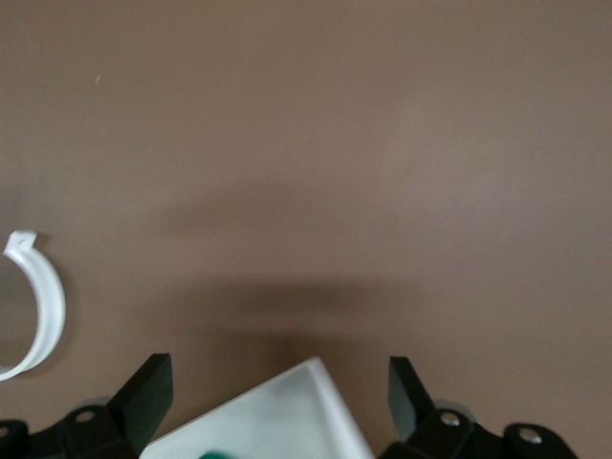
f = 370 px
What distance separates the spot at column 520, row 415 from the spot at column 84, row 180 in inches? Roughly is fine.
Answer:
20 inches.
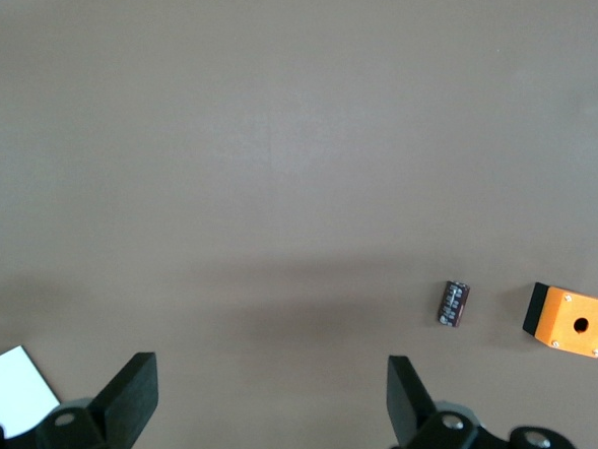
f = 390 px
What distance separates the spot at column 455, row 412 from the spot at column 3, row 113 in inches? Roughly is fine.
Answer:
27 inches.
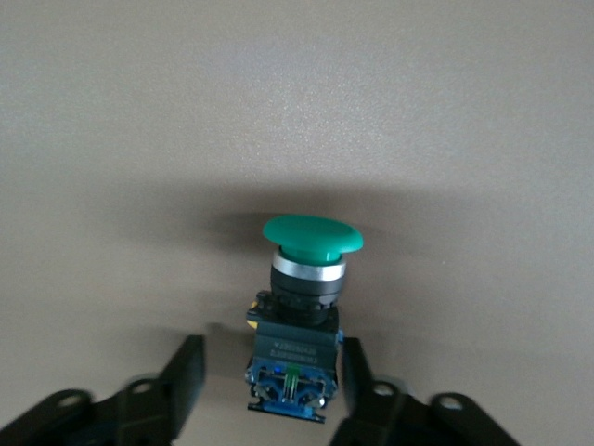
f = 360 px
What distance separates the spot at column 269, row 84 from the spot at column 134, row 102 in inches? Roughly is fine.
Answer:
2 inches.
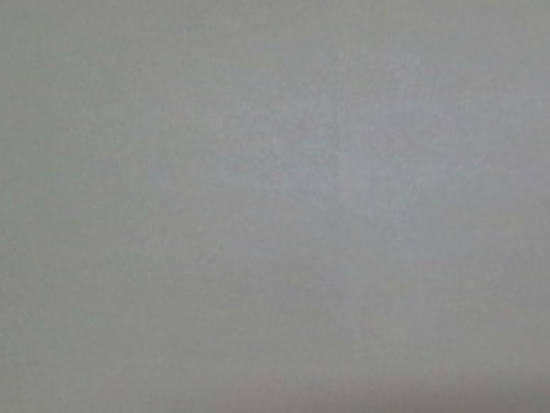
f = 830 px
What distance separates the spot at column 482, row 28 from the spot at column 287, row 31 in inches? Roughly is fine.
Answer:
5 inches.
